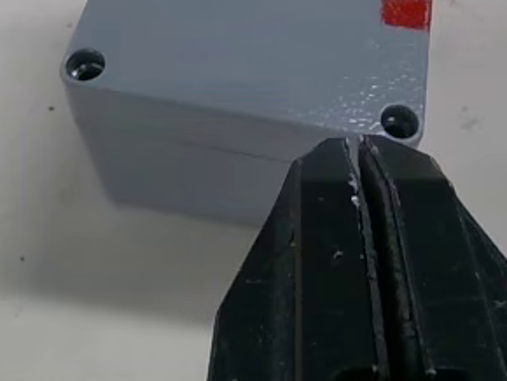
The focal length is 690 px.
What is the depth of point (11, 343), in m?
0.154
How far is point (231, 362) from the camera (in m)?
0.061
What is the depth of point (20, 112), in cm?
18.5
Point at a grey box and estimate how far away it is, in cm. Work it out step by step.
Pixel: (256, 18)
Opposite edges: (85, 8), (425, 64)
Size in the image = sqrt((425 - 85)**2 + (64 - 8)**2) = 345 px
Physical size ~ 7.0 cm
Distance from the camera = focal length * physical size / size in the image = 690 * 7.0 / 345 = 14.0 cm
